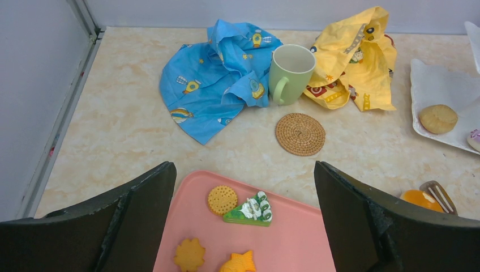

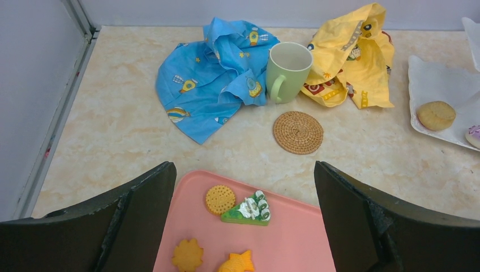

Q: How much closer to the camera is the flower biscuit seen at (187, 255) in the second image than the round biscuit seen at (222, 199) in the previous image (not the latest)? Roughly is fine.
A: 2 in
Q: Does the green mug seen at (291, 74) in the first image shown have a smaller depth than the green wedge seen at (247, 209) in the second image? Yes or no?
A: No
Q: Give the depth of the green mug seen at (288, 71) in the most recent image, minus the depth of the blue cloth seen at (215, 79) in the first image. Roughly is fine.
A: -4 in
